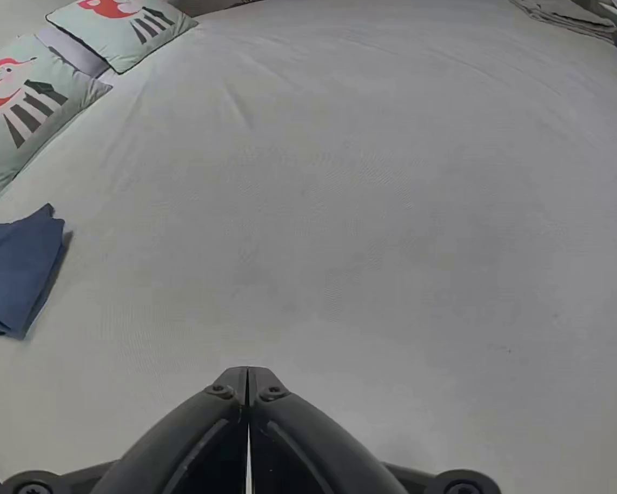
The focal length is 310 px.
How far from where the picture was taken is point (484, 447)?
0.441ft

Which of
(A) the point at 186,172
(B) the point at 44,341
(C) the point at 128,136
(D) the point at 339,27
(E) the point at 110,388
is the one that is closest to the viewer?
(E) the point at 110,388

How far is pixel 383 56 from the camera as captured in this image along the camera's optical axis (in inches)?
16.41

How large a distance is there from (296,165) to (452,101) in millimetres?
210

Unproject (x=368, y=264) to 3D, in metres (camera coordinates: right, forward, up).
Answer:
(0.042, 0.214, -0.012)

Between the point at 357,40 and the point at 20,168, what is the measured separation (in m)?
0.77

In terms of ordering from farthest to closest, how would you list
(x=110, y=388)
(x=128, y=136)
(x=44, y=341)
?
1. (x=128, y=136)
2. (x=44, y=341)
3. (x=110, y=388)

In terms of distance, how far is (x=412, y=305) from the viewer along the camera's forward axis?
7.54 inches

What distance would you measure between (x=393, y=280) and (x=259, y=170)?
16.8 cm

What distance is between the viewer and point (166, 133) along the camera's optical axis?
0.38 metres

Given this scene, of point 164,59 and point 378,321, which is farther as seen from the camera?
point 164,59

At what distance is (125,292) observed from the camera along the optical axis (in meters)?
0.23

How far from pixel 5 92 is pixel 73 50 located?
39.5 cm

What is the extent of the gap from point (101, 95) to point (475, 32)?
35.09 inches

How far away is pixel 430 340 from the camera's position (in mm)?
177

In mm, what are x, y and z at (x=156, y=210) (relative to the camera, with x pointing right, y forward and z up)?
(-155, 286, 38)

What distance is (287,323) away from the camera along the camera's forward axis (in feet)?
0.65

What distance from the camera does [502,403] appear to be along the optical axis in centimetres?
14.6

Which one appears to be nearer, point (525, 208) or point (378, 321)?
point (378, 321)

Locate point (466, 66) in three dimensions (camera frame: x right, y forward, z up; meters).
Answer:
(0.246, 0.371, 0.259)

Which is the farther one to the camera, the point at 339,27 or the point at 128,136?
the point at 339,27

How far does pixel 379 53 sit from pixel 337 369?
0.47 metres

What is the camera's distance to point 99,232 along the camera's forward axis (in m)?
0.28
